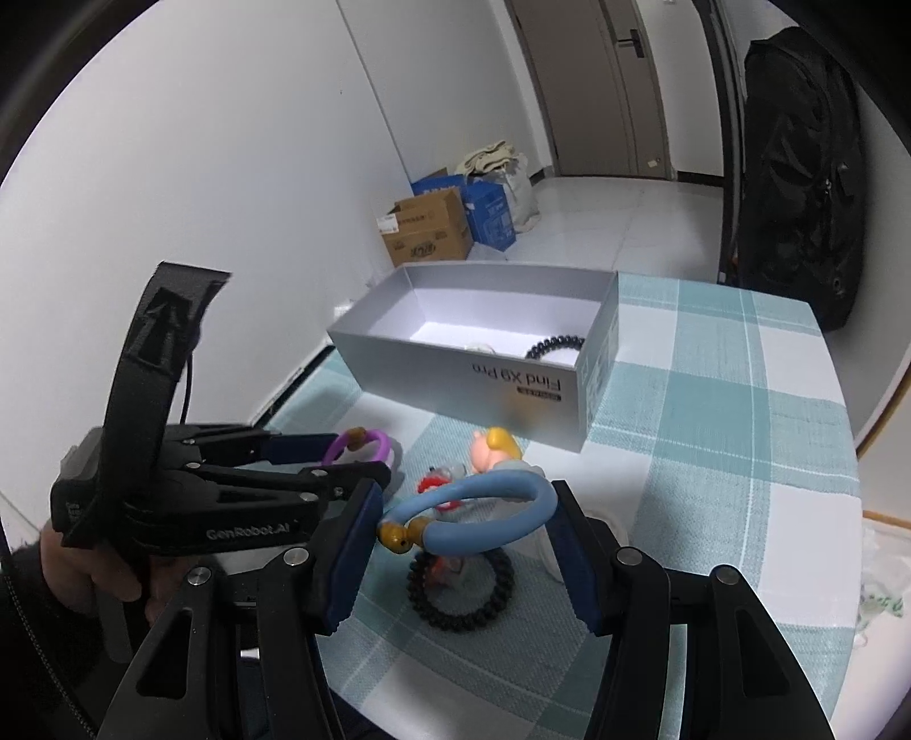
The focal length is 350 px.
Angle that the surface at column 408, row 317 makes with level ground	87 degrees
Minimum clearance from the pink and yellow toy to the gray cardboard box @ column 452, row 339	1.1 cm
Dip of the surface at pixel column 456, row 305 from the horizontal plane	86 degrees
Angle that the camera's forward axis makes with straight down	51 degrees
